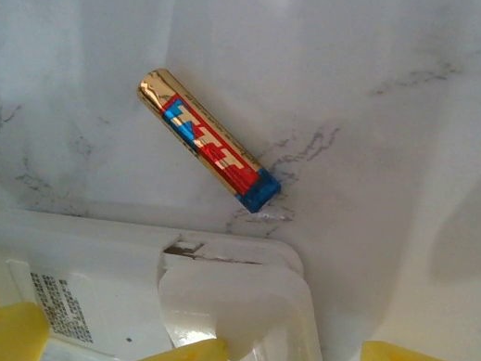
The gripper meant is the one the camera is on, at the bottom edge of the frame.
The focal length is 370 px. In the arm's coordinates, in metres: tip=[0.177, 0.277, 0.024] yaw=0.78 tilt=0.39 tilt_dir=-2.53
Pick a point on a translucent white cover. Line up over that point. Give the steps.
Translucent white cover: pixel (273, 352)
Going straight down, the gripper lands at: (294, 357)
Error right in the image: about -0.004 m
Error up in the image: about 0.003 m
Image right, in the arm's axes = (cos(yaw), sin(yaw)) = (cos(0.78), sin(0.78)) = (0.711, 0.703)
Image up, in the arm's axes = (-sin(yaw), cos(yaw)) = (-0.703, 0.711)
Move = error right * image right + error up * image up = -0.004 * (0.711, 0.703) + 0.003 * (-0.703, 0.711) = (-0.005, -0.001) m
New position = tip + move = (0.177, 0.277) + (-0.005, -0.001) = (0.172, 0.276) m
Length of the move = sqrt((-0.005)^2 + (-0.001)^2) = 0.005 m
Already lined up (within 0.02 m)? 0.005 < 0.02, so yes
